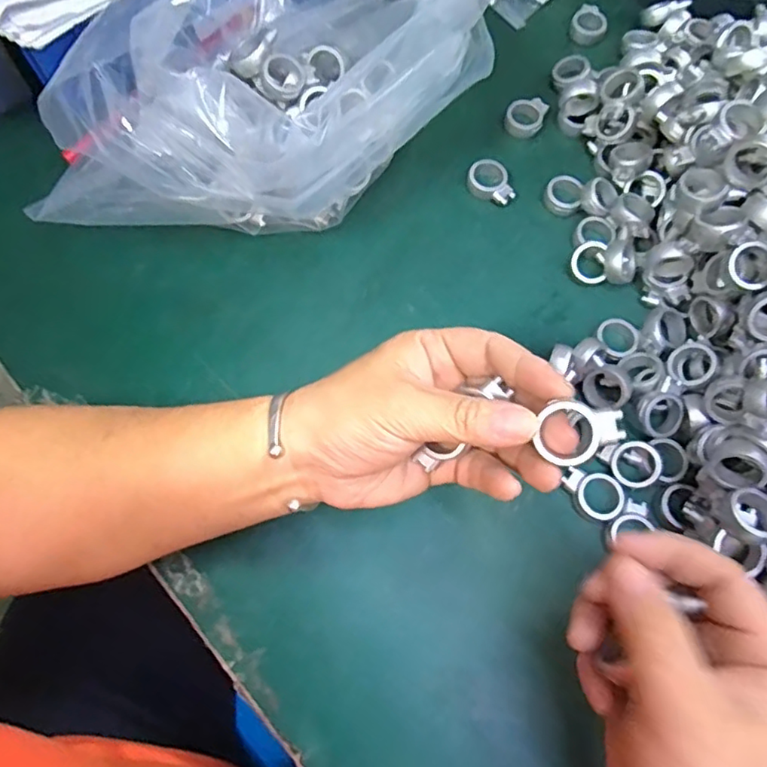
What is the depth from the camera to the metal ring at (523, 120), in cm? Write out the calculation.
Edges: (504, 118), (545, 118)
Real span parallel to the image plane ≈ 2.9 cm
Span in pixels = 545 − 504 = 41 px
Focal length ≈ 580 px
Distance from the camera = focal length × real span ÷ span in pixels = 580 × 2.9 ÷ 41 = 41.0 cm
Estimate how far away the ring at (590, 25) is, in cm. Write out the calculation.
Edges: (588, 4), (588, 46)
Real span parallel to the image plane ≈ 3.2 cm
Span in pixels = 46 − 4 = 42 px
Distance from the camera = focal length × real span ÷ span in pixels = 580 × 3.2 ÷ 42 = 44.2 cm
